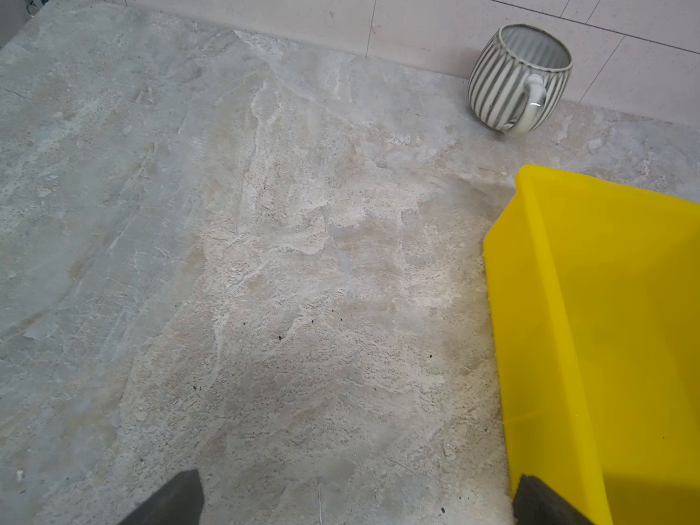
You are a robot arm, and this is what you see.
**Question:** Does moving the striped grey cup to the image centre require decreasing its x-coordinate?
**Answer:** Yes

**Question:** For a grab at the centre of this view, which way would the grab be too far relative to the yellow bin at [672, 417], left or right?
**Answer:** Left

**Question:** Is the striped grey cup's pixel x-coordinate less than half the image width?
**Answer:** No

**Question:** If the image is split into two equal columns numbered 0 and 1 from the right, which holds the yellow bin at [672, 417], column 0 or column 1?
**Answer:** Column 0

